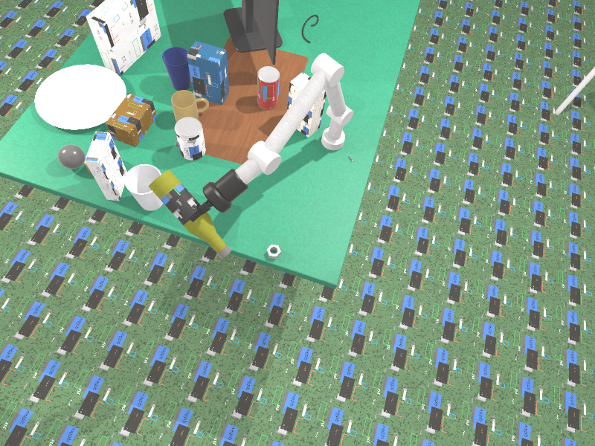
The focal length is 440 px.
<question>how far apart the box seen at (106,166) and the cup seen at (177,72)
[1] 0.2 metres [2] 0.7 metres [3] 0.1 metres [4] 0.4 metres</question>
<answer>4</answer>
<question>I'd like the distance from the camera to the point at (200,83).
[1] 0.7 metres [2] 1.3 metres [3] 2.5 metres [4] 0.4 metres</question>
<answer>2</answer>
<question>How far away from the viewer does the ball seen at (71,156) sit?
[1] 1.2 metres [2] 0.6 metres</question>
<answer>1</answer>
